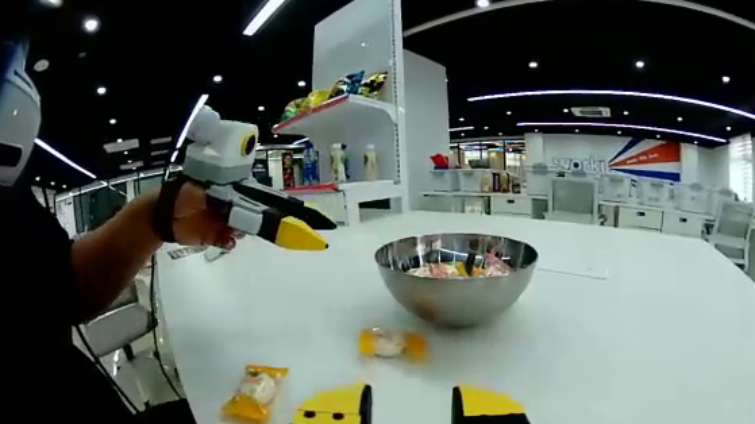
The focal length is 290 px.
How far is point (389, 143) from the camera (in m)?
1.288
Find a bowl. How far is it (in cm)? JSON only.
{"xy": [466, 301], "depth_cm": 27.1}
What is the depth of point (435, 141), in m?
3.381
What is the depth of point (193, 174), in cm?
22.1
